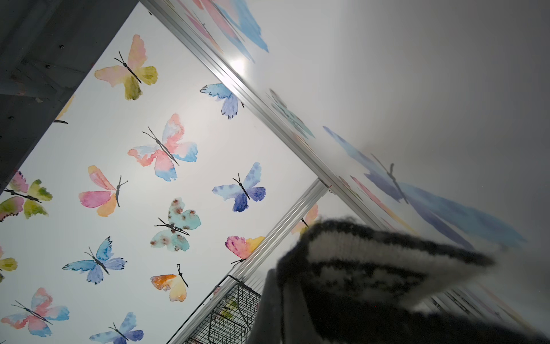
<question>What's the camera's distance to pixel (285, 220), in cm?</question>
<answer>54</answer>
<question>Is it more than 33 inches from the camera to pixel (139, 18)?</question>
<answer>No</answer>
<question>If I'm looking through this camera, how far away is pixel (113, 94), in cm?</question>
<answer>41</answer>
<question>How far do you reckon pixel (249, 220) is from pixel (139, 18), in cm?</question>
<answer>49</answer>
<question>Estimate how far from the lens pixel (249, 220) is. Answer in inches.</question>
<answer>21</answer>
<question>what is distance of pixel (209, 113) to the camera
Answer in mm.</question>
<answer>453</answer>
